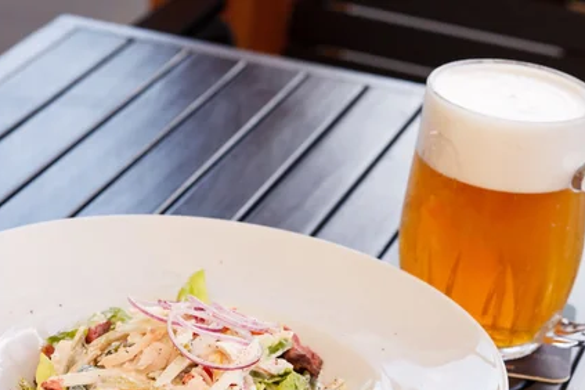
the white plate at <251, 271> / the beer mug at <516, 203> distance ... 0.134 metres
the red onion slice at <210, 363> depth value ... 0.779 metres
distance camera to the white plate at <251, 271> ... 0.875 metres
